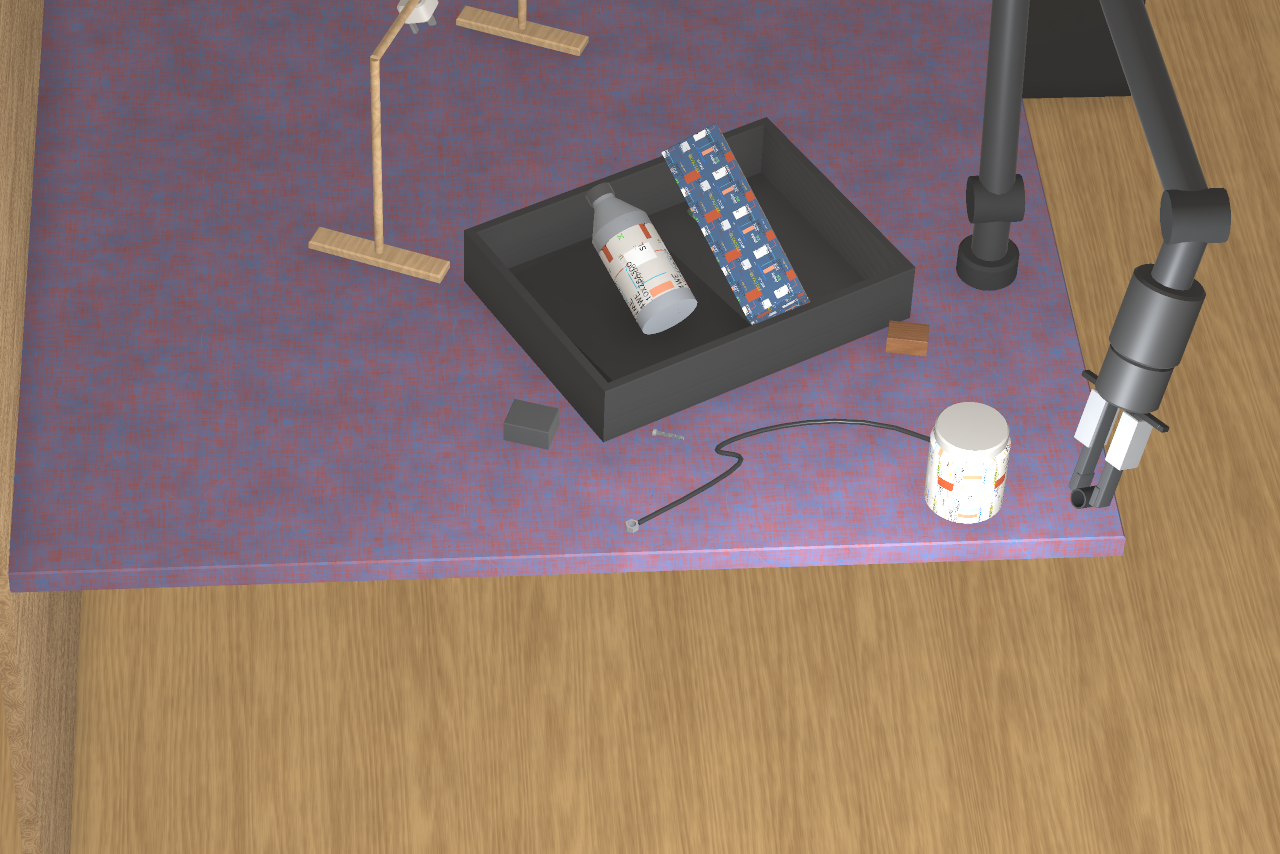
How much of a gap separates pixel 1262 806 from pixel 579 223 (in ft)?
3.857

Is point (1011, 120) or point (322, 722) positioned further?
point (322, 722)

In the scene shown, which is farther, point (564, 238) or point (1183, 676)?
point (1183, 676)

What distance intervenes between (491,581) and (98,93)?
88.3 cm

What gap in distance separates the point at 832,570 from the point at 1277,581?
0.587 meters

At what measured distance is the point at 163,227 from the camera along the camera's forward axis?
14.000 ft

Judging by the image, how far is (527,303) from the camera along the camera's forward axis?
4083mm

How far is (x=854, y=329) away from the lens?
13.627ft

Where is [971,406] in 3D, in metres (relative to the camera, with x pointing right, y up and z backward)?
(0.347, 0.021, -3.938)

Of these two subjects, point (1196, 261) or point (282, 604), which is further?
point (282, 604)

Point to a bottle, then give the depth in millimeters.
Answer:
(639,262), 4080 millimeters

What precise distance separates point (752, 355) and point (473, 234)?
1.126ft

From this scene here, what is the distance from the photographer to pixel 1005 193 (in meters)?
4.153

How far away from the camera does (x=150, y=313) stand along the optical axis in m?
4.162

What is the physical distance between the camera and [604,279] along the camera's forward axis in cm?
418.2

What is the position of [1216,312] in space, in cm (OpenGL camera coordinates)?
(81.7, 16.2, -533.7)

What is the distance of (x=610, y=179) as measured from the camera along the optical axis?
4.236 meters

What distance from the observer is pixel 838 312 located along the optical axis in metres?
4.119
